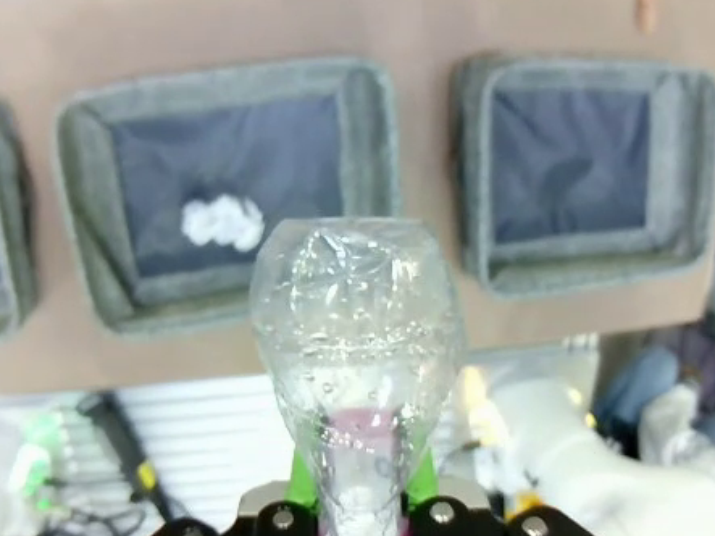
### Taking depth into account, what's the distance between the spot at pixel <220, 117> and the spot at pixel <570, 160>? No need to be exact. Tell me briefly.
About 14 inches, straight-line.

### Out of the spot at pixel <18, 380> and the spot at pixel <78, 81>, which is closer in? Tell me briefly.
The spot at pixel <78, 81> is closer.

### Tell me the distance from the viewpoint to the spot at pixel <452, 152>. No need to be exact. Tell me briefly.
About 23 inches.

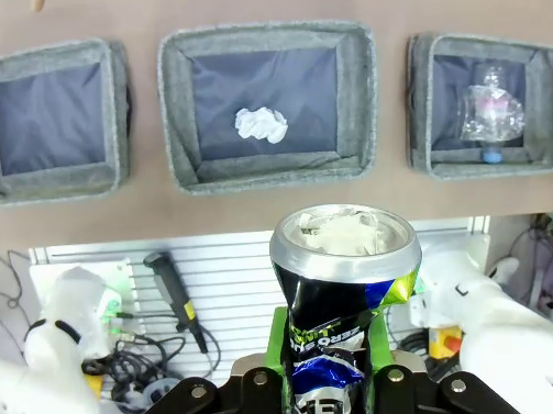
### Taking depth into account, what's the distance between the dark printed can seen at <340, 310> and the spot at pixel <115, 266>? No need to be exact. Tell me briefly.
About 30 inches, straight-line.

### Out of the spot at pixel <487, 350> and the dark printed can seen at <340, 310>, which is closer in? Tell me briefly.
The dark printed can seen at <340, 310> is closer.

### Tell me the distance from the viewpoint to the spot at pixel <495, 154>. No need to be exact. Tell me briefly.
About 24 inches.

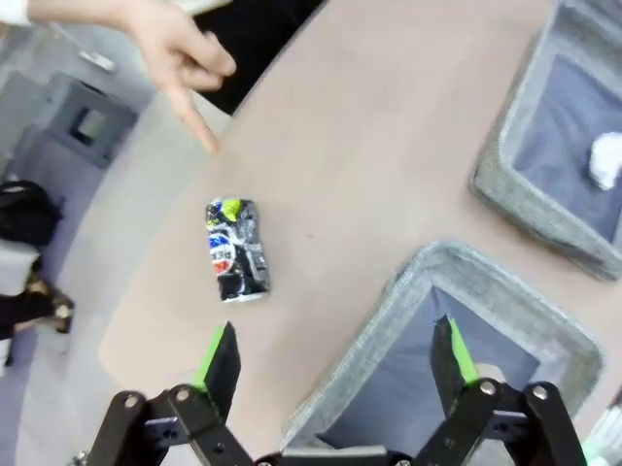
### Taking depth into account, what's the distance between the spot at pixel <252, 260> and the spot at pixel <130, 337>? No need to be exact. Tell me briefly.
About 9 inches, straight-line.

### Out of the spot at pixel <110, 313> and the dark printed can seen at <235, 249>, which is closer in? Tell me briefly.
The dark printed can seen at <235, 249> is closer.

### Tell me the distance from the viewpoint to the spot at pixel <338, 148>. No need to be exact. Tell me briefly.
About 15 inches.

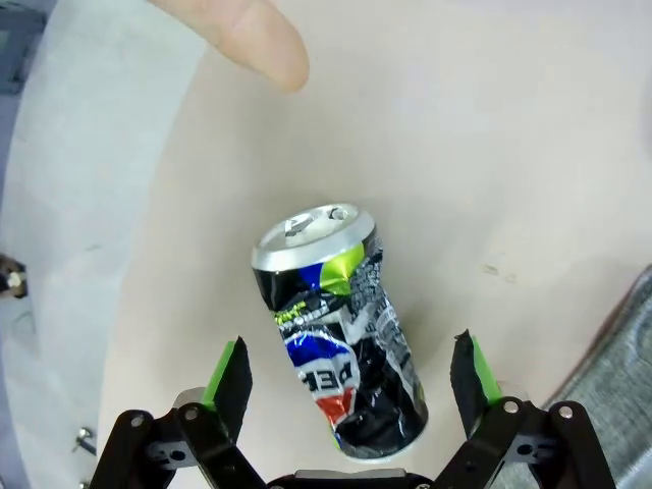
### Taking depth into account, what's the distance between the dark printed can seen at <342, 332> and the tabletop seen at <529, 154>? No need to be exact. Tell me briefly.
About 5 inches, straight-line.

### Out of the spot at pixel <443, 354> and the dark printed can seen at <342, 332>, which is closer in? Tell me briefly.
The dark printed can seen at <342, 332> is closer.

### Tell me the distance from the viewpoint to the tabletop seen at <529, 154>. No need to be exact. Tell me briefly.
About 6 inches.

